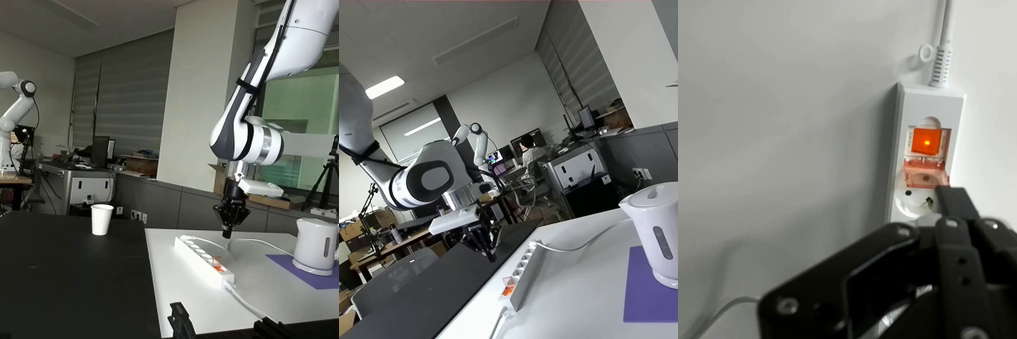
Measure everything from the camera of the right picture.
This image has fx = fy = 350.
What's the camera depth reading for the white table at (775,117)? Reply in plain English.

29.6 centimeters, roughly.

Depth of the spot at (717,116) from the viewer? Reply in plain English.

Estimated at 29.9 centimeters.

Does the spot at (795,103) appear closer to the camera than the spot at (801,263) in this picture? Answer yes or no.

yes

Is the spot at (992,246) at a shallower depth than the spot at (692,95)? Answer yes or no.

yes

Find the depth of the spot at (773,116). Reply in plain English.

29.5 centimeters or so.

Determine whether the spot at (804,193) is located at a distance greater than 15 centimeters from the camera. Answer yes or no.

yes

Now find how far the spot at (717,116) is from the white table at (775,117). Reply in plain English.

Roughly 4.7 centimeters.

